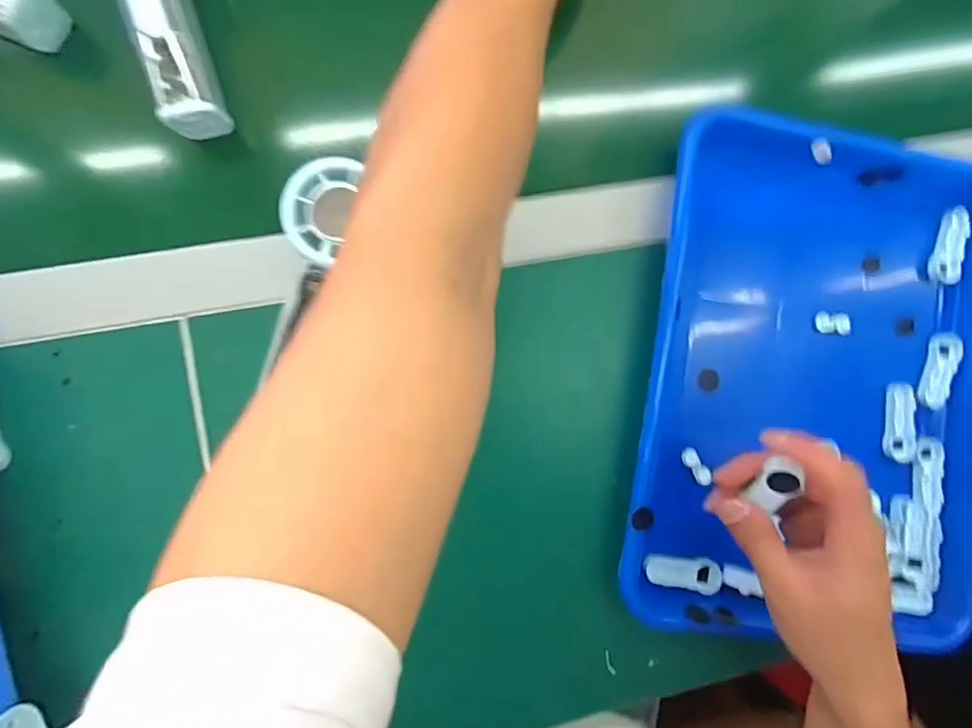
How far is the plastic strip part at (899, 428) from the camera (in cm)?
38.7
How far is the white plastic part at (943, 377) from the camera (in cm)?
39.1
